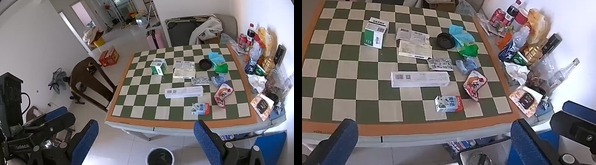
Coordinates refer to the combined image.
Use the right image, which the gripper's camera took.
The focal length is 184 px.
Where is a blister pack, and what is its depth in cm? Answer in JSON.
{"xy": [439, 63], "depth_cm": 78.7}
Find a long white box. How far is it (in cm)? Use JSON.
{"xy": [420, 79], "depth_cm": 68.5}
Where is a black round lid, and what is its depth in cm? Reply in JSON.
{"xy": [444, 40], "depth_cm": 87.5}
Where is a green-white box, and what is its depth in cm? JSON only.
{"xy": [375, 33], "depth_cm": 66.2}
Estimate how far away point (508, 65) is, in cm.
86.6
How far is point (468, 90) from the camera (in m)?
0.714
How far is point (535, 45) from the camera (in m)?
0.815
